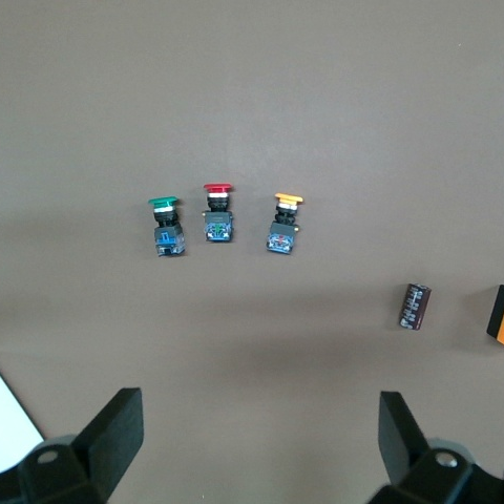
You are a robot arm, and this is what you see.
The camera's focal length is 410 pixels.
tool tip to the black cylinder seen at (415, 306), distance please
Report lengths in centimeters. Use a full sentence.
The gap between the jaw tips and the black cylinder seen at (415, 306) is about 43.9 cm.

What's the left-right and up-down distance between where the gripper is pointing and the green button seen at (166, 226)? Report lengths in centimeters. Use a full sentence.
The end effector points straight at the green button seen at (166, 226) after shifting 15.5 cm left and 5.2 cm up.

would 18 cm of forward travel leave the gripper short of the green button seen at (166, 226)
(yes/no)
yes

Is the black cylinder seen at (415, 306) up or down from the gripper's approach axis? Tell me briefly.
Shift down.

